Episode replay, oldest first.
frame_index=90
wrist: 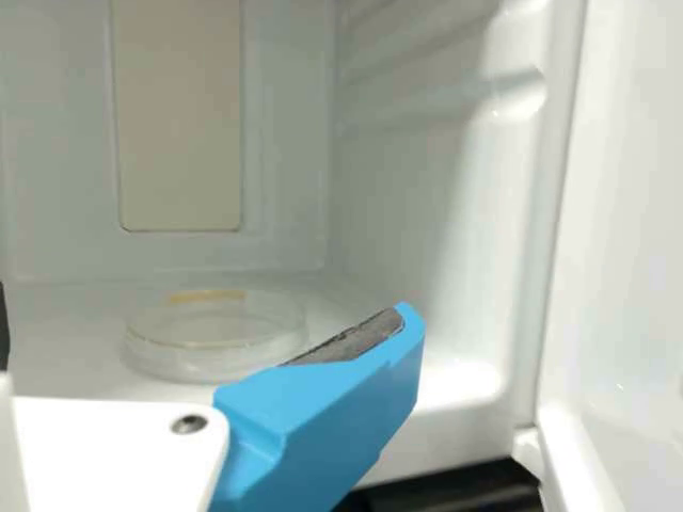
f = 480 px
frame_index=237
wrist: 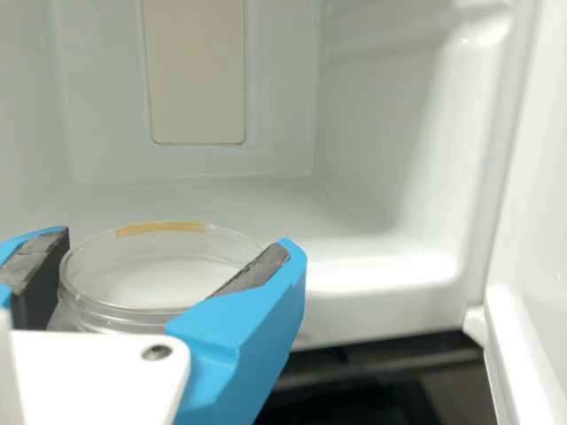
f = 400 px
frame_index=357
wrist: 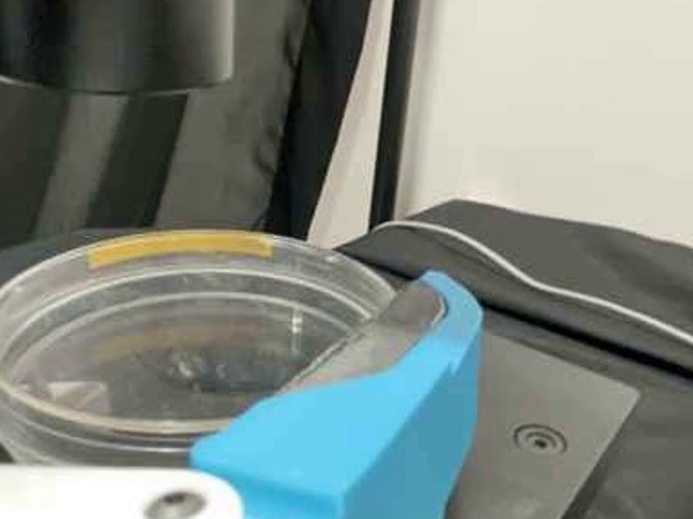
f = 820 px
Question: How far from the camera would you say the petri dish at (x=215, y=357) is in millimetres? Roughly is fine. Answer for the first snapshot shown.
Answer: Roughly 221 millimeters.

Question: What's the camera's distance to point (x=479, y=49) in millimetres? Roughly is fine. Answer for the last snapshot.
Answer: Roughly 949 millimeters.

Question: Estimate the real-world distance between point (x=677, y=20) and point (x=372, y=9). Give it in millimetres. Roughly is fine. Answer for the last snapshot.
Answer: Roughly 357 millimeters.

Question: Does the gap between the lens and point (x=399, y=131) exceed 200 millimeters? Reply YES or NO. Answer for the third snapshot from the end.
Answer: YES.

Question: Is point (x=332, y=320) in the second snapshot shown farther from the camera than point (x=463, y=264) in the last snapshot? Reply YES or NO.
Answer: NO.

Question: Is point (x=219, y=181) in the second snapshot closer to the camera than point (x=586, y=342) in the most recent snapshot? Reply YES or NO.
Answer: YES.

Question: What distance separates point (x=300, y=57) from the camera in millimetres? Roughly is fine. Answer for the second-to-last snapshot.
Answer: Roughly 413 millimeters.

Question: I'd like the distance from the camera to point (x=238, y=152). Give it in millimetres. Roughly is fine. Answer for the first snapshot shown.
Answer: Roughly 408 millimeters.

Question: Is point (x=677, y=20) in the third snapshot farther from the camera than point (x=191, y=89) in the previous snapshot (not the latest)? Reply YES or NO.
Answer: YES.

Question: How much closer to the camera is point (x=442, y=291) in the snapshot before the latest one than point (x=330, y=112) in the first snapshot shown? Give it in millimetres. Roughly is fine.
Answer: 200 millimeters.

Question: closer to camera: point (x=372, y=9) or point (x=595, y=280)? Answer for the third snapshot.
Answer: Point (x=595, y=280).

